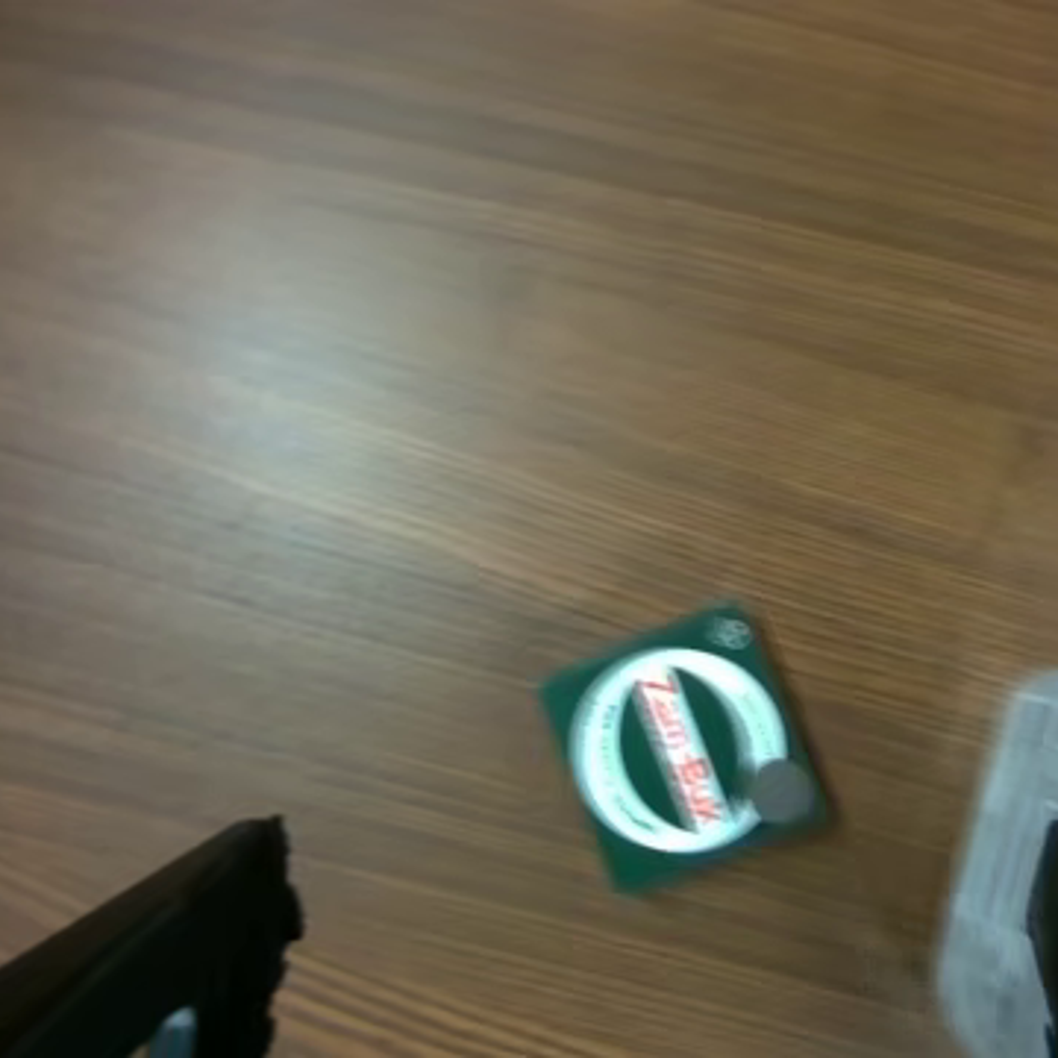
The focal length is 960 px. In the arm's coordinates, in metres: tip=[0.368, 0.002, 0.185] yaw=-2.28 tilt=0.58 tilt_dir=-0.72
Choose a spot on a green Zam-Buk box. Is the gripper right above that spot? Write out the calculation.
Green Zam-Buk box: pixel (671, 709)
Spot straight below the gripper: (659, 725)
Error right in the picture ≈ 0.004 m
Error up in the picture ≈ 0.005 m
Picture right, in the arm's axes = (cos(yaw), sin(yaw)) = (cos(-2.28), sin(-2.28)) = (-0.651, -0.759)
Picture up, in the arm's axes = (-sin(yaw), cos(yaw)) = (0.759, -0.651)
Move = error right * picture right + error up * picture up = 0.004 * (-0.651, -0.759) + 0.005 * (0.759, -0.651) = (0.001, -0.006) m
Target = tip + move = (0.368, 0.002) + (0.001, -0.006) = (0.369, -0.004) m
Length of the move = sqrt(0.001^2 + (-0.006)^2) = 0.006 m
Lined up (within 0.02 m)? 0.006 < 0.02, so yes
